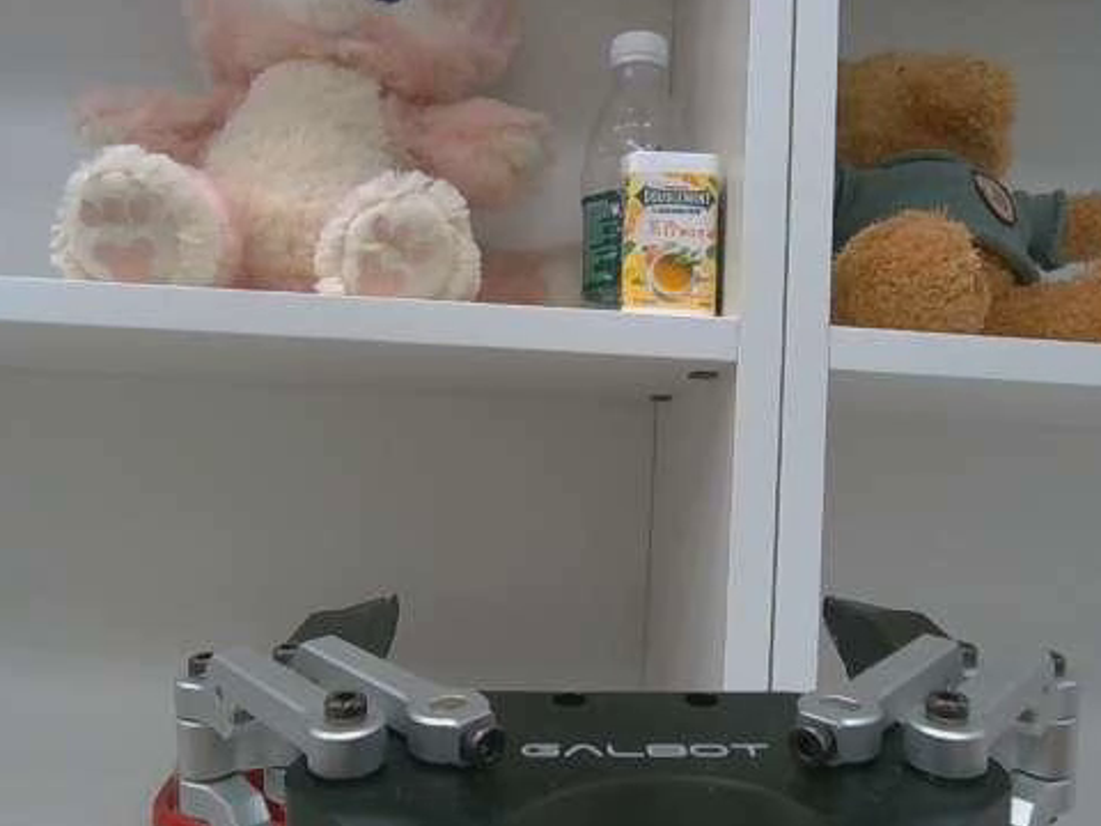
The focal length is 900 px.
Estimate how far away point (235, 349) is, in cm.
41.0
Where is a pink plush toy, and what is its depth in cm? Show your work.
Location: (338, 150)
Edges: (135, 94), (543, 117)
Apparent size = sqrt((543 - 135)^2 + (117 - 94)^2) = 409 px
True size ≈ 22.0 cm
Distance = focal length * true size / apparent size = 900 * 22.0 / 409 = 48.4 cm
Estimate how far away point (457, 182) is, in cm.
49.1
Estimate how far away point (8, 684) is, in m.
0.568
